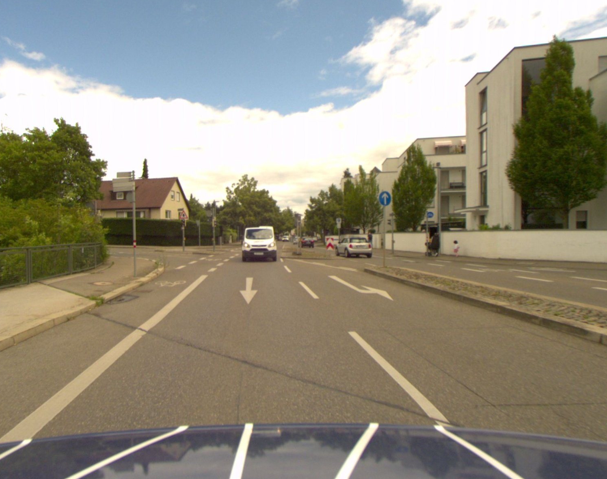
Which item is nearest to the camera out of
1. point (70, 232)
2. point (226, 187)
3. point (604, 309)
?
point (604, 309)

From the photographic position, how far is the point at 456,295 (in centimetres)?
912

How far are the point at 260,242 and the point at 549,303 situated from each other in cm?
1470

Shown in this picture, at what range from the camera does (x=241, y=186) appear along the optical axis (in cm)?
5118

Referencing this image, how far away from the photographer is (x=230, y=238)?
209 feet

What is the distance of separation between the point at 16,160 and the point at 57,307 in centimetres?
1797

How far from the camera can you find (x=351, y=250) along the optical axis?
24647mm

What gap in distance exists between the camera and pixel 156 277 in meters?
13.1

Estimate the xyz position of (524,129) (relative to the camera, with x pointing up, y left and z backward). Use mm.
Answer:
(5769, -11373, -21521)

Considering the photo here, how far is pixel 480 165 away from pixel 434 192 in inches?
340

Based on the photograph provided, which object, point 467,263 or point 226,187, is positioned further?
point 226,187

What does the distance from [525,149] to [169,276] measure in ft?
63.8

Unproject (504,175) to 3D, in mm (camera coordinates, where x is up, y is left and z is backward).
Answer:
(3994, -12196, -25226)

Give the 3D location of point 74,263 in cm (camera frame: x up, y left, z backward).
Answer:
(-93, 882, -1303)

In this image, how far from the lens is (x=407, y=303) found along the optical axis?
892cm

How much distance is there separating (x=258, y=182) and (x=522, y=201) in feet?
149

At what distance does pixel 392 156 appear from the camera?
183ft

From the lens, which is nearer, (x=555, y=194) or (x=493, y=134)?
(x=555, y=194)

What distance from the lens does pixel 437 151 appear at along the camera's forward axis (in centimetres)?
4456

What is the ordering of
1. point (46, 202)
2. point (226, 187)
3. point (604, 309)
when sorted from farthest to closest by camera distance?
point (226, 187)
point (46, 202)
point (604, 309)

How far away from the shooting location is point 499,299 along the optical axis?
333 inches

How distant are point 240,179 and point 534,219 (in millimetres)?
36121

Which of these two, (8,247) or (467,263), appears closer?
(8,247)
